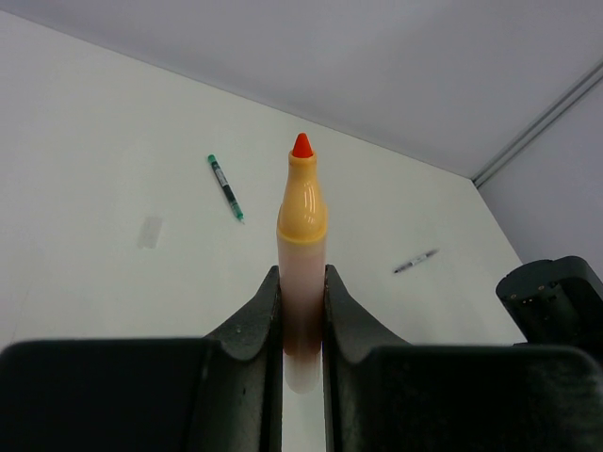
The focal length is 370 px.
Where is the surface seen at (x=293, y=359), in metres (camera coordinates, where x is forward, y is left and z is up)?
(0.127, 0.005, -0.045)

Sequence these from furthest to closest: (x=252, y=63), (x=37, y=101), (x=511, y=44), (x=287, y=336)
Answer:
1. (x=511, y=44)
2. (x=252, y=63)
3. (x=37, y=101)
4. (x=287, y=336)

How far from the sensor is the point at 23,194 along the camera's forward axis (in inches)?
14.42

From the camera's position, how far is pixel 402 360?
0.03 metres

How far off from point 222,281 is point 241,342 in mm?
350

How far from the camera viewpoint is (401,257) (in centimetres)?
60.2

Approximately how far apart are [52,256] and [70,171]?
114 millimetres

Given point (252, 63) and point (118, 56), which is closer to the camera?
point (118, 56)

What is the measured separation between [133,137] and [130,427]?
0.53 meters

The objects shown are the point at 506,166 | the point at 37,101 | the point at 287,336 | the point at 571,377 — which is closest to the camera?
the point at 571,377

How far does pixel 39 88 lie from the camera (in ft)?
1.52

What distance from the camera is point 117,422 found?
0.100 ft

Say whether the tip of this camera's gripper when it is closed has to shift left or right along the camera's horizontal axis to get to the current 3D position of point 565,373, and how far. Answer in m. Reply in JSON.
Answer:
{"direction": "right", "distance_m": 0.025}

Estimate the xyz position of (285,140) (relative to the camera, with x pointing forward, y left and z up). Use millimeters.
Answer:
(664, 38, 156)

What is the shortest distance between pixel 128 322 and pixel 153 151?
24.6 cm

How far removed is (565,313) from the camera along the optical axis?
0.29 meters

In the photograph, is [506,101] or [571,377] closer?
[571,377]

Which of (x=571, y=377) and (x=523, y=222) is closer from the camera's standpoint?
(x=571, y=377)

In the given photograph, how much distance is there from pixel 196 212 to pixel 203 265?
3.05 inches

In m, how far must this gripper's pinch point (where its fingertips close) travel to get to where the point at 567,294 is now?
0.25

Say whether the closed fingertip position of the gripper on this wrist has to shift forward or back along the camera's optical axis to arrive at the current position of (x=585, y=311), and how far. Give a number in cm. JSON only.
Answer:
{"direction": "forward", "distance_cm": 13.4}

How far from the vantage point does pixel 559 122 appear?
0.86m

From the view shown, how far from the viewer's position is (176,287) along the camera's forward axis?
38.3 cm

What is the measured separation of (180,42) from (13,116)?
0.30 m

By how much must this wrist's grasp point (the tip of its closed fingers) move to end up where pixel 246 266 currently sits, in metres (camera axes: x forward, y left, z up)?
(0.293, 0.071, -0.029)

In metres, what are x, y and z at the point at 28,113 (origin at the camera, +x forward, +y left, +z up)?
(0.432, 0.329, 0.135)

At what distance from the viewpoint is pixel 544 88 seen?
822mm
